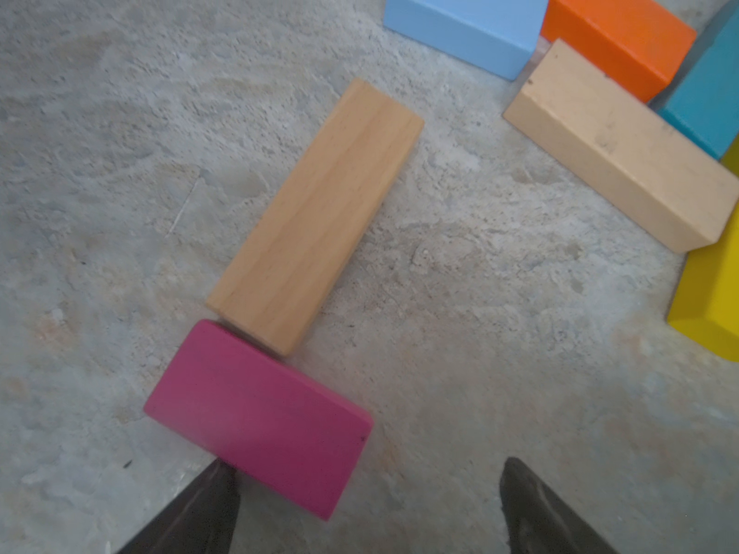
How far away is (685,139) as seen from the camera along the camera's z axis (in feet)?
0.409

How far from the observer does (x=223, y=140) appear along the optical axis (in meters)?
0.119

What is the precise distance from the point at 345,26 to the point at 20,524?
0.648 feet

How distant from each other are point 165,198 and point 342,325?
0.251 ft

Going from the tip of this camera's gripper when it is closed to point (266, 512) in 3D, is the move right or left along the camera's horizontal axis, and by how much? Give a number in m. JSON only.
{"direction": "left", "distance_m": 0.032}

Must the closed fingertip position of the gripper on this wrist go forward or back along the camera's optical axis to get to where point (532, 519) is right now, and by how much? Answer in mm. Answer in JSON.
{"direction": "back", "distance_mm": 20}

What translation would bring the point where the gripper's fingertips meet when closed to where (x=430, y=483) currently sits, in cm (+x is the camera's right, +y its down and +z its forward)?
(2.1, 0.9, 0.9)

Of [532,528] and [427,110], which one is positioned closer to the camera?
[532,528]

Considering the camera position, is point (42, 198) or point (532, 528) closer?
point (532, 528)

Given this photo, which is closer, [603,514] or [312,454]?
[312,454]

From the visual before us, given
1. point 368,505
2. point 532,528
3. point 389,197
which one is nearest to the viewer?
point 532,528

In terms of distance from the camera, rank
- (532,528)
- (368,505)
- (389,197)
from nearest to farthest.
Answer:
(532,528) < (368,505) < (389,197)

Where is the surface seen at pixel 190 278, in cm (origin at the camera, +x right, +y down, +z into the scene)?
(-6.2, 0.1, 10.7)

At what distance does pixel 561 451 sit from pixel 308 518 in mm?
90

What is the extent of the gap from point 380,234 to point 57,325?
11.1 centimetres

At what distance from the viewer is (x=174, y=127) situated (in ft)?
0.389

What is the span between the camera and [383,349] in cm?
10.9

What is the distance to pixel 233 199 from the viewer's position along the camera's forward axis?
4.50 inches

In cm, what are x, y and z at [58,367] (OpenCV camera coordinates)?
(-10.0, 2.7, 9.6)

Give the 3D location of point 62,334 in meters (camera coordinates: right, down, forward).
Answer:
(-0.100, 0.018, 0.099)

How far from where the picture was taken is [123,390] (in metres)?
0.097

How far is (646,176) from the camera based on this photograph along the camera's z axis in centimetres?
12.0

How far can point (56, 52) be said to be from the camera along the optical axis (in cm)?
12.0

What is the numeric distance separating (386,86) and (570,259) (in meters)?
0.099

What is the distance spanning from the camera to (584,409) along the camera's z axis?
113mm

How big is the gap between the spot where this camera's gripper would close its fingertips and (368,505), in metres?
0.015

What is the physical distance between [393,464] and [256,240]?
81mm
